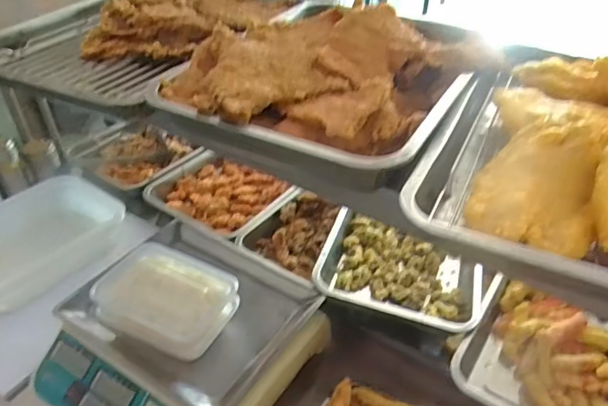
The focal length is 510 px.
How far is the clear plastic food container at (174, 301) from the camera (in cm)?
69.6
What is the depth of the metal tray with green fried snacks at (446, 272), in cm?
86.4
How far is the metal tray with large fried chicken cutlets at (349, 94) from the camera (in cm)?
50.0
